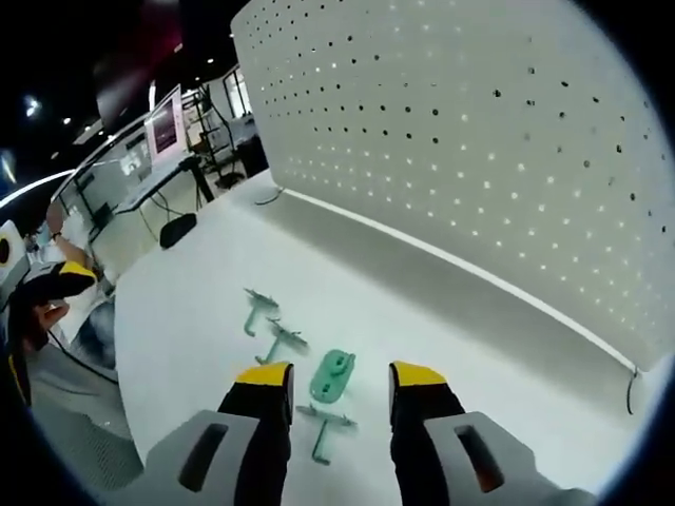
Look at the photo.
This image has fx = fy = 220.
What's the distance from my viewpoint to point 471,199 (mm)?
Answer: roughly 166 mm
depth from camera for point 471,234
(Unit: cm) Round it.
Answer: roughly 19 cm
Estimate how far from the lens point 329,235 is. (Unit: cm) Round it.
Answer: roughly 29 cm
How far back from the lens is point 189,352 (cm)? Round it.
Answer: roughly 19 cm
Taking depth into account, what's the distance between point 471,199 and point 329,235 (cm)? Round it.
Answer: roughly 18 cm
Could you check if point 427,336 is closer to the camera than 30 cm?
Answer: yep
